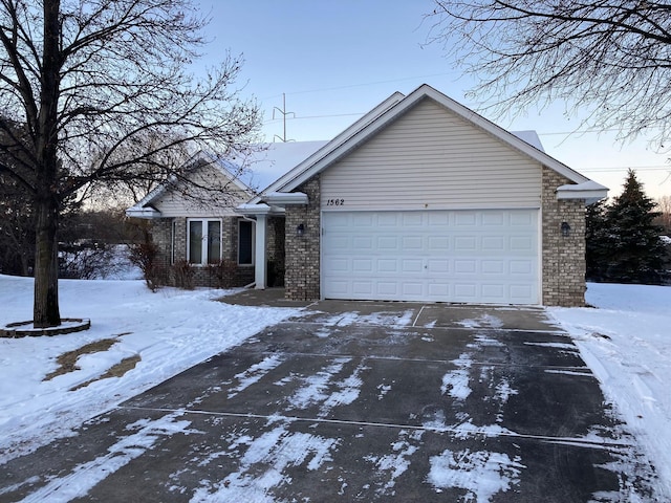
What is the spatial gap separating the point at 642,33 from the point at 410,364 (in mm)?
5084

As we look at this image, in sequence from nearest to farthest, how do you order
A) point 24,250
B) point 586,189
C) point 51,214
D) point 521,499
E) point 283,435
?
point 521,499, point 283,435, point 51,214, point 586,189, point 24,250

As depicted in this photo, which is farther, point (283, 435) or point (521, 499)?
point (283, 435)

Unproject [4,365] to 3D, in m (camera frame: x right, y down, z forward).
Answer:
(-4.49, 1.54, 6.50)

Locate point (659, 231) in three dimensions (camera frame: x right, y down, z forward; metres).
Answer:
(18.69, -1.18, 27.55)

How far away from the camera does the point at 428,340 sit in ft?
27.2

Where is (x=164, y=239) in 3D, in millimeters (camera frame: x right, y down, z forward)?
(-6417, -451, 17906)

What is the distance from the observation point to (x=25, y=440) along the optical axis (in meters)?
4.26

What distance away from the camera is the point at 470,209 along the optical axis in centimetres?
1221

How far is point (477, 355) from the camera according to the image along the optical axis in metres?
7.16

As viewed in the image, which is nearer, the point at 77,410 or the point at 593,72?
the point at 77,410

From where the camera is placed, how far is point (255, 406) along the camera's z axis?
16.8 feet

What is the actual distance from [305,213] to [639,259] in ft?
76.0

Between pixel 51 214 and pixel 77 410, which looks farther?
pixel 51 214

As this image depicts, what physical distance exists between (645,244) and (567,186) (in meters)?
20.0

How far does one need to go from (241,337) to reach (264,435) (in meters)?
4.40

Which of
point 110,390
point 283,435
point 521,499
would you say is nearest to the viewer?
point 521,499

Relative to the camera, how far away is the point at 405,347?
25.6ft

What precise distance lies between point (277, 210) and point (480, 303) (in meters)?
7.28

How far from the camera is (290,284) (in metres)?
13.4

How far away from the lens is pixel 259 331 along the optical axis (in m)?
9.19

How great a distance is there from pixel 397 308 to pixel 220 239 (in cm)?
830

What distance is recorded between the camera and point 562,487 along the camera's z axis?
3.38 metres
